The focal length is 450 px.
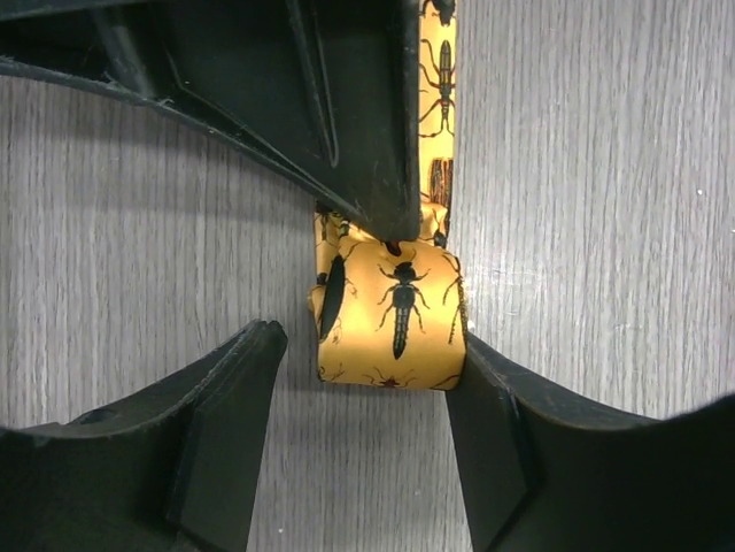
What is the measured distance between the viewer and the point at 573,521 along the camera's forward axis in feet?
0.204

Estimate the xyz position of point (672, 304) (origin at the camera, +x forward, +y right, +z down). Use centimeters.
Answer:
(15.9, 10.8, 0.9)

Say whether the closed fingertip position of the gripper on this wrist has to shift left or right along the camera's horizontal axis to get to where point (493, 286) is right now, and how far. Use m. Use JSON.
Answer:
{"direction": "right", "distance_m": 0.046}

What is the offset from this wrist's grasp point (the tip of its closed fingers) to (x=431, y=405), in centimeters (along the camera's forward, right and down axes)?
(0.7, 2.5, 2.6)

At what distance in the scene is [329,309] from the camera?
120mm

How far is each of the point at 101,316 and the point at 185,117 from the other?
0.271 feet

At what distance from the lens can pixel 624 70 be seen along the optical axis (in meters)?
0.156

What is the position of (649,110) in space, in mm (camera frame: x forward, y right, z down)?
(157, 99, -59)

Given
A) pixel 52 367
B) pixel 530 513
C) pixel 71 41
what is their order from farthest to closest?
pixel 52 367 > pixel 71 41 > pixel 530 513

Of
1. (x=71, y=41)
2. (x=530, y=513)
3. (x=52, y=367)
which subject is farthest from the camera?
(x=52, y=367)

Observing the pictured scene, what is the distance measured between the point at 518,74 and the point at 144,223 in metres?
0.138

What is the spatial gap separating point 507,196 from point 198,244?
10.7 centimetres

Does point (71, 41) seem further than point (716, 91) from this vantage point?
No

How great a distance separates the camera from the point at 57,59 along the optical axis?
0.309 ft

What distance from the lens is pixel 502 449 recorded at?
84 millimetres

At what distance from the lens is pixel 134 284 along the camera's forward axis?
15.1 centimetres

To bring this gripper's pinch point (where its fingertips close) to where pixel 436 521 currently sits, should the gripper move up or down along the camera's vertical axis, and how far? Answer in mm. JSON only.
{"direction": "down", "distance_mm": 67}

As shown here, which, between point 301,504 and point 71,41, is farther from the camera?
point 301,504

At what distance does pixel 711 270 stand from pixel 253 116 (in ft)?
0.535

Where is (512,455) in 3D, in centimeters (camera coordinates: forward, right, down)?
(7.9, 2.5, 3.1)

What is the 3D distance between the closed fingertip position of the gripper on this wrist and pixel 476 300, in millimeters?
42

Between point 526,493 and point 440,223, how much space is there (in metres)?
0.085

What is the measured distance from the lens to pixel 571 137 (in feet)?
0.512

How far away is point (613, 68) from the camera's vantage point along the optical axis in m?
0.156

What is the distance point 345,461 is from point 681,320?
0.425ft

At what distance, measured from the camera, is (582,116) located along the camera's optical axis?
0.512 feet

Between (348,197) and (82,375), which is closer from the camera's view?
(348,197)
